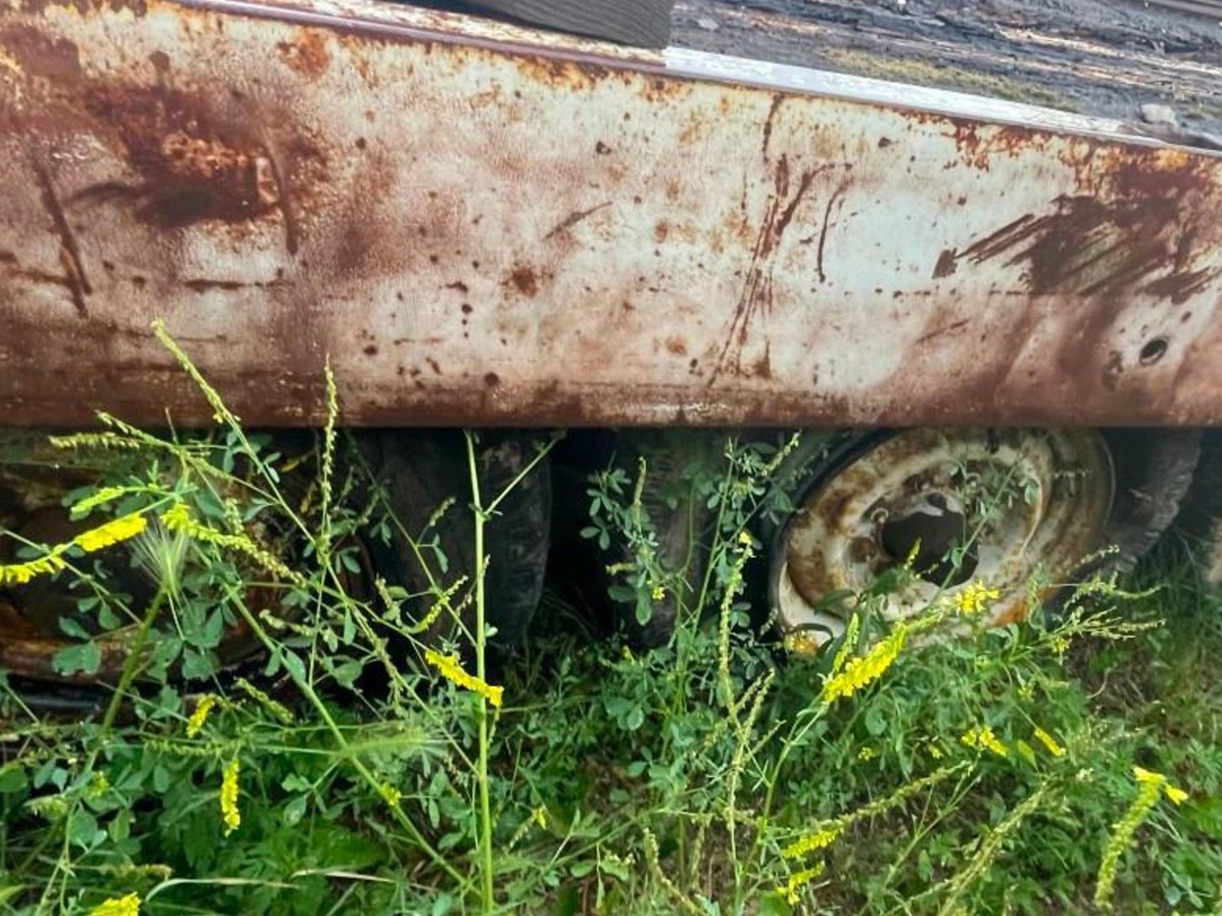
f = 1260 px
Work out how far the trailer tire at (1079,552) is from the camera's viewpoint.
about 2.28 meters
Say how far the truck wheel at (969,517) is from the black rubber tire at (1121,533).
about 0.34 meters
At what distance from the camera does the truck wheel at (969,517) appear?
about 2.07 meters
What does the black rubber tire at (1121,533) measure lengthwise?
about 0.72 meters
the depth at the black rubber tire at (1121,533)?
about 2.23 meters
